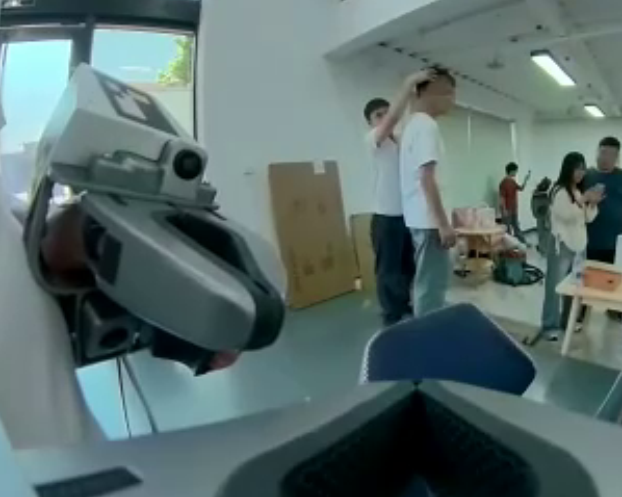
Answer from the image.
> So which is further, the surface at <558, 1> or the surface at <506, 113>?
the surface at <506, 113>
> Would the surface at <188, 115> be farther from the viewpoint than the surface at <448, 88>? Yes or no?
yes
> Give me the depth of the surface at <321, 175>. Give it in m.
2.90 m
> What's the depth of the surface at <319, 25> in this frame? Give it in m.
2.81 m
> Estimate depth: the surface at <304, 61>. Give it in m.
2.84 m
